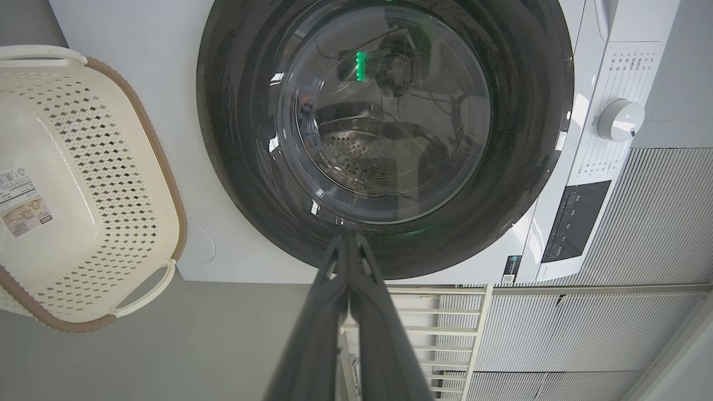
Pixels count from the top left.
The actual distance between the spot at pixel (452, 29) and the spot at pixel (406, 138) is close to 14.7 centimeters.
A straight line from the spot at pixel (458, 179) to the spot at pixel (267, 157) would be 27.8 centimeters long.
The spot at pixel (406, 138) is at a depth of 39.9 centimeters.
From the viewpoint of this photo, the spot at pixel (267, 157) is 38.2 centimeters away.
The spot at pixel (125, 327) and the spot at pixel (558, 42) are 73.9 centimeters apart.
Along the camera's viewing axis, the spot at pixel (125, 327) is 44.8 centimeters out.
